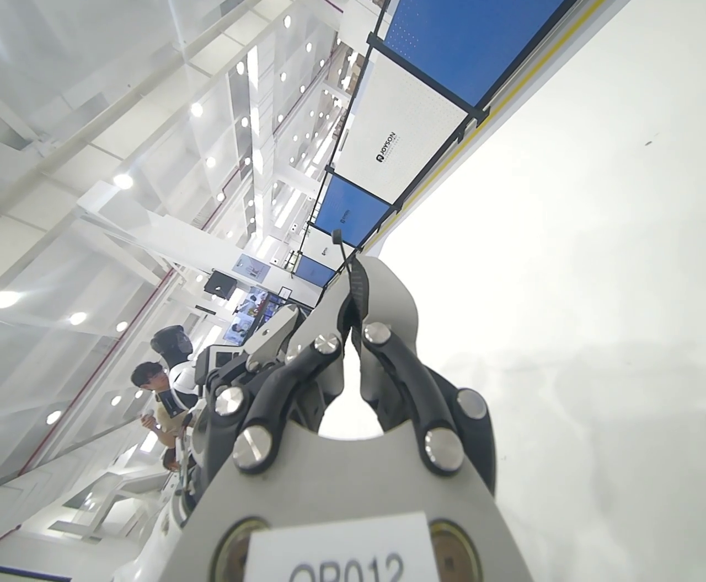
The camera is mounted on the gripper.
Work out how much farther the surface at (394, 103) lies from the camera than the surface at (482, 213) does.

around 1.90 meters

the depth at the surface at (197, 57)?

around 4.10 meters

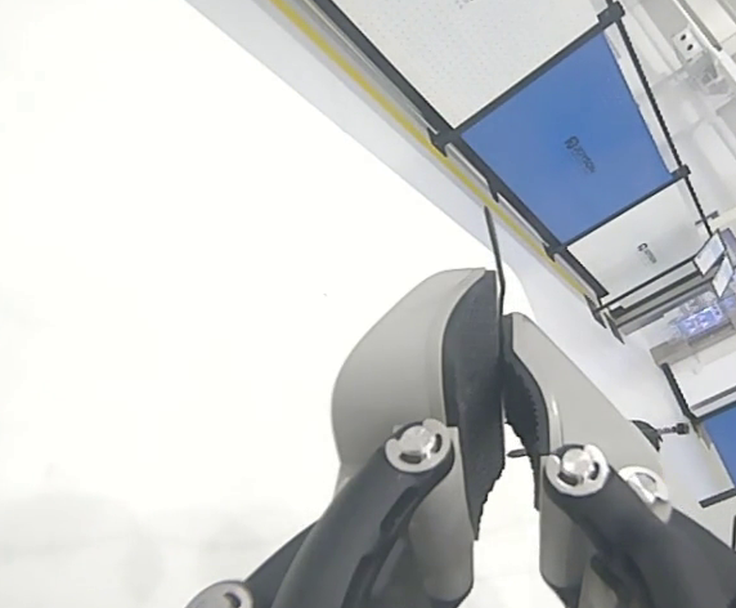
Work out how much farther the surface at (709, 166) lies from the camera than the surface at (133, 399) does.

around 4.09 meters

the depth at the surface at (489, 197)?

around 3.09 meters

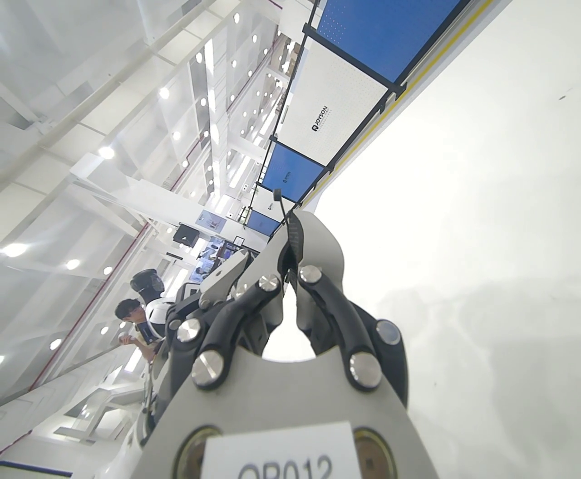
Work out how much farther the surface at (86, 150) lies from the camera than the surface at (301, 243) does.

around 3.55 meters

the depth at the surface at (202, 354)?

around 0.06 meters

